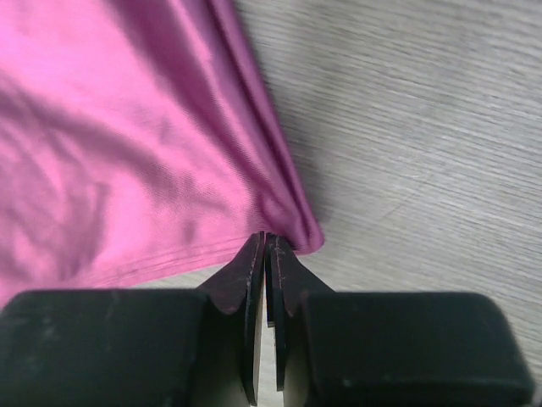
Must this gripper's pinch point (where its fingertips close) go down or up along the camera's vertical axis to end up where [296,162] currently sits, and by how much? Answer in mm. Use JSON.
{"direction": "up", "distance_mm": 37}

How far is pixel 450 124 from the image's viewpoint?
13.8cm

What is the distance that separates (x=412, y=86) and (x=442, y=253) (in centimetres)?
8.0

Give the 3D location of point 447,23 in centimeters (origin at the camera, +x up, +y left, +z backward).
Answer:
(6.9, -6.7, -12.6)

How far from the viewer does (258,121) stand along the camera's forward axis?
0.481ft

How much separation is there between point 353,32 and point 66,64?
130mm

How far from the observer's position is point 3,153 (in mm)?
178

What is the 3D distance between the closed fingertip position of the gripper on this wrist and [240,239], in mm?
20

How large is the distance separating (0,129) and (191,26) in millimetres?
120

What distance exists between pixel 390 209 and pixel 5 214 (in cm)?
22.1

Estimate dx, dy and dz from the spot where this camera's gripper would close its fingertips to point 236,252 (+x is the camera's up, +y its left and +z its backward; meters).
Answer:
(-0.007, 0.015, -0.019)

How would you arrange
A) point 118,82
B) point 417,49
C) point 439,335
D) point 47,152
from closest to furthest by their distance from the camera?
point 439,335, point 417,49, point 118,82, point 47,152

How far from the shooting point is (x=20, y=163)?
17.9cm

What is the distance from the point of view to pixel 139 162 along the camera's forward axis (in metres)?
0.164

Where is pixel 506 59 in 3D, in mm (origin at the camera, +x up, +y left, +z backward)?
(55, -90, -126)

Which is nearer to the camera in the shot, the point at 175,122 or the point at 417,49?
the point at 417,49

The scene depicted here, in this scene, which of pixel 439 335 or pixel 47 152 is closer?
pixel 439 335

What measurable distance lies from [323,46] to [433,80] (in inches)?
1.84

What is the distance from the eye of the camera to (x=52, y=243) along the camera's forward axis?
20.0 centimetres

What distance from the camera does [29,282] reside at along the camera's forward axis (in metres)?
0.213

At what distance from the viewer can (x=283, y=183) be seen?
0.151m

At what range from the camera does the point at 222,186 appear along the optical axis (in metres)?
0.157

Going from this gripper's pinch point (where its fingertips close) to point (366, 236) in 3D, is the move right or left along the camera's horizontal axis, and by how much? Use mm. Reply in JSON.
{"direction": "right", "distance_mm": 49}

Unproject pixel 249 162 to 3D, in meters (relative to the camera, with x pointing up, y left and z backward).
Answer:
(0.018, 0.010, -0.149)

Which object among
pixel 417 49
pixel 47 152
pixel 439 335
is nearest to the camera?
pixel 439 335

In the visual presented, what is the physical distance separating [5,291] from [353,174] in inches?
9.43

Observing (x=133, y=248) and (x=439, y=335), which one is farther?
(x=133, y=248)
